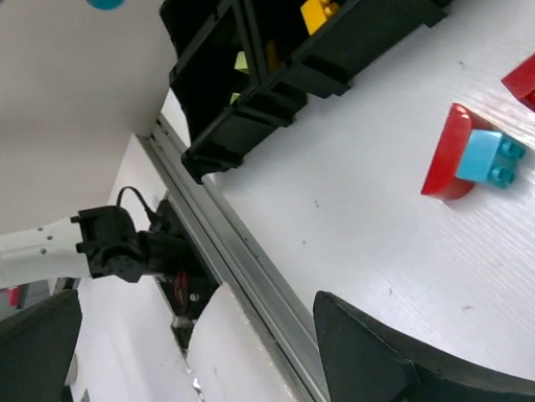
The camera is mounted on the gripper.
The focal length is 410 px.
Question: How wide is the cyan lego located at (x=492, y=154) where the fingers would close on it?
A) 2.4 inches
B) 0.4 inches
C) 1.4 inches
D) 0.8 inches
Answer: C

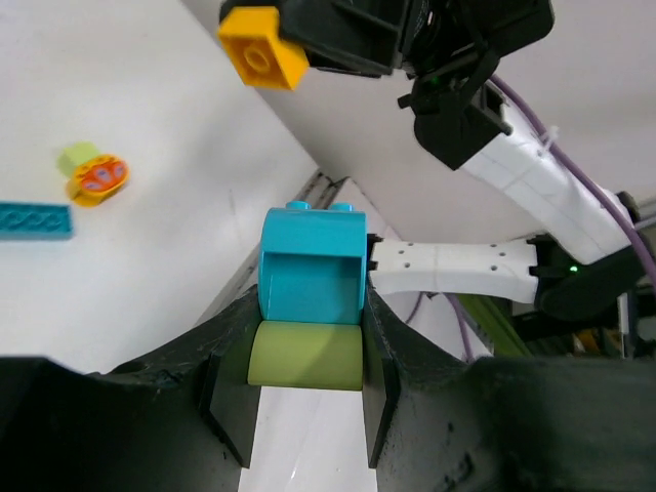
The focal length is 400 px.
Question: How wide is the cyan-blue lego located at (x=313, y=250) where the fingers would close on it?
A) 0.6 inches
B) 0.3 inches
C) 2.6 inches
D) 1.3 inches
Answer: D

